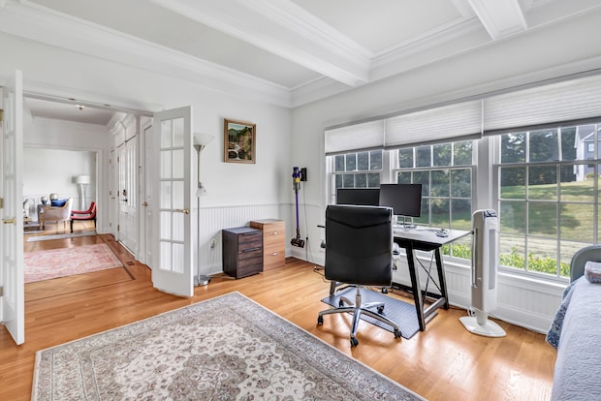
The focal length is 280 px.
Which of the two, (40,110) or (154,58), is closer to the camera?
(154,58)

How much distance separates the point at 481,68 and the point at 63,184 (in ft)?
35.1

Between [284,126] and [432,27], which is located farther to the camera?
[284,126]

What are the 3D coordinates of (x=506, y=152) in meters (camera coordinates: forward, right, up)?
(2.62, 1.92, 0.45)

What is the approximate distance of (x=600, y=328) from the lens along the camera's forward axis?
3.55 ft

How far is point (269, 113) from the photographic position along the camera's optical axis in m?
4.42

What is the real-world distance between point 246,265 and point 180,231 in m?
0.96

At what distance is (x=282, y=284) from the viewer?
3.45 metres

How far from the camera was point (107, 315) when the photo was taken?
2592mm

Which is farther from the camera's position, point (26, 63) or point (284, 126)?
point (284, 126)

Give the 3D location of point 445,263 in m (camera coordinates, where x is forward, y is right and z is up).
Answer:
(2.97, 1.53, -0.67)

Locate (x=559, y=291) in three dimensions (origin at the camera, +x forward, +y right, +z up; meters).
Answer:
(2.26, 2.08, -0.73)

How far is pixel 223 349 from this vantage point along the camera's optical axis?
205 cm

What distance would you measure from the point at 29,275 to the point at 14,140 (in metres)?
2.57

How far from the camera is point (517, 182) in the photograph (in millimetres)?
2550

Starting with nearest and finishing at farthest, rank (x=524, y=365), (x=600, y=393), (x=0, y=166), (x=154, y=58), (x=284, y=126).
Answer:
(x=600, y=393), (x=524, y=365), (x=0, y=166), (x=154, y=58), (x=284, y=126)

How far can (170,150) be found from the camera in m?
3.23

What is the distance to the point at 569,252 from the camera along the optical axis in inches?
91.9

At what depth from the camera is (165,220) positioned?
3304 mm

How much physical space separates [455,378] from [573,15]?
2.76m

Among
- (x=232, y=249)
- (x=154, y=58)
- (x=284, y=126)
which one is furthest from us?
(x=284, y=126)

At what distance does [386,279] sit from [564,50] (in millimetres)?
2287

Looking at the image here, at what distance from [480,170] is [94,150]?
7.69 meters
